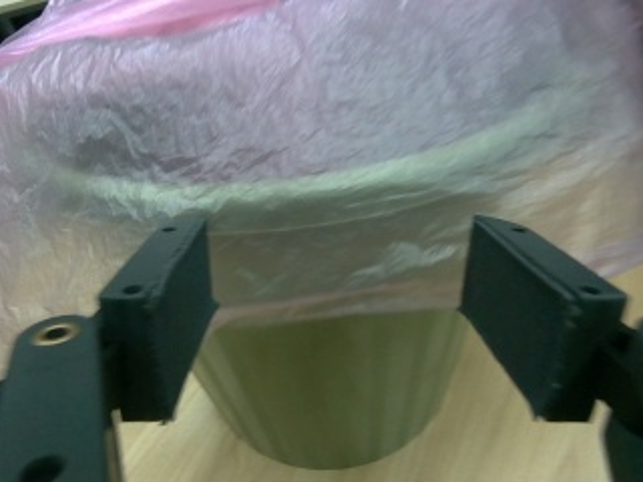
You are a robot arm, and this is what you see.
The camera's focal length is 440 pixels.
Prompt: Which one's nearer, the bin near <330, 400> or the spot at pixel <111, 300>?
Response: spot at pixel <111, 300>

